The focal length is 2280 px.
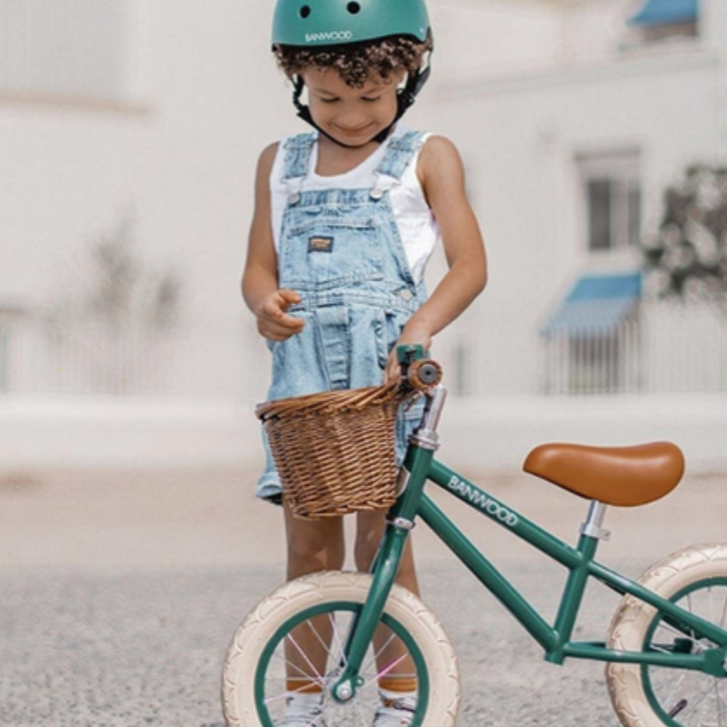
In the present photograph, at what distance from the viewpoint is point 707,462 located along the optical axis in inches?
903

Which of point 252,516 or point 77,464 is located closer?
point 252,516

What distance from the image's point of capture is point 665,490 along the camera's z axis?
5.15m

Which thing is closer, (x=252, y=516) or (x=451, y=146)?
(x=451, y=146)

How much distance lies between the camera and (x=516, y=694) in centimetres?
662

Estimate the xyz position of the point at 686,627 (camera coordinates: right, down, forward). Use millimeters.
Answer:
(731, 597, 5201)

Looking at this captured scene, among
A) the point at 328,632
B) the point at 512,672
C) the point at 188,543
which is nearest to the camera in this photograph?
the point at 328,632

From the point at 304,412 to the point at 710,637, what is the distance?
1172mm

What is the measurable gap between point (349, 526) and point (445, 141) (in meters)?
8.14

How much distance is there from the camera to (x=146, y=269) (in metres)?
35.1

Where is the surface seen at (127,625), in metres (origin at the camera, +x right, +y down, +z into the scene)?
(-0.89, 0.98, 8.60)

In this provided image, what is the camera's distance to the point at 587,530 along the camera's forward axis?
5.14 m

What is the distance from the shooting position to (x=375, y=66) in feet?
16.9

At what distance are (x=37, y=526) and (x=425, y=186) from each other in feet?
34.7

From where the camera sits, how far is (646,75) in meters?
34.0

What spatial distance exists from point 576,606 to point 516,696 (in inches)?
58.5

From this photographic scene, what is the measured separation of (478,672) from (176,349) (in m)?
18.0

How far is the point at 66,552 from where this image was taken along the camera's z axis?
12.9 m

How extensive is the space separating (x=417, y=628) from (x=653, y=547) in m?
7.65

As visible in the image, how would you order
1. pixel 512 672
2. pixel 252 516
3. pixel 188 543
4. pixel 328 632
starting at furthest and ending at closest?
pixel 252 516 → pixel 188 543 → pixel 512 672 → pixel 328 632

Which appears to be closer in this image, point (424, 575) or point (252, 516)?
point (424, 575)

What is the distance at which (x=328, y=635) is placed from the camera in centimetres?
503

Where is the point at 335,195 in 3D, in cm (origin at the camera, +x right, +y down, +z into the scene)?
(-6, -38, 521)
